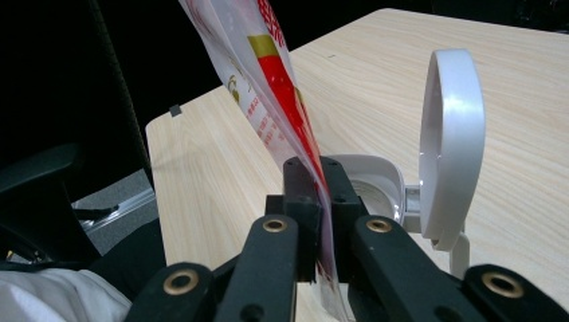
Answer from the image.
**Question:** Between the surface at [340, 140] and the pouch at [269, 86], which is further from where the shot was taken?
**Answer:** The surface at [340, 140].

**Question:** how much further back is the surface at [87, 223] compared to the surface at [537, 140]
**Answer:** 1082 mm.

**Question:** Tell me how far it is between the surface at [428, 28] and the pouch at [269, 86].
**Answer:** 566 mm.

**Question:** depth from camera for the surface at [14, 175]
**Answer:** 421 mm.

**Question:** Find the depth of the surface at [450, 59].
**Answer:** 113 mm.

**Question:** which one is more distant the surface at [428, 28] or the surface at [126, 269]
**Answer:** The surface at [428, 28].

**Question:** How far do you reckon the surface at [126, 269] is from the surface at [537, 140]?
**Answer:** 516 mm.

